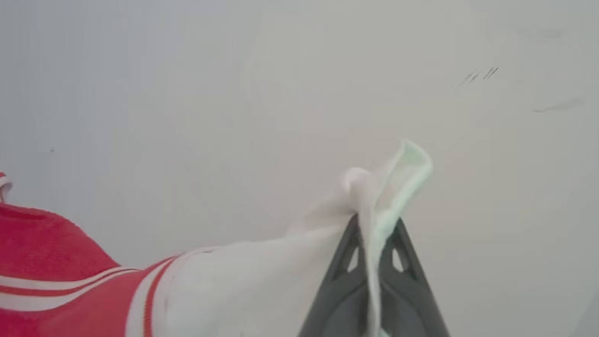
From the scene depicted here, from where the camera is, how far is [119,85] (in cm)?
48.6

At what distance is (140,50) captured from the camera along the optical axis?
0.47m

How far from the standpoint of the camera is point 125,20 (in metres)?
0.47

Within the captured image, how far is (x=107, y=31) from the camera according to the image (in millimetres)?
477
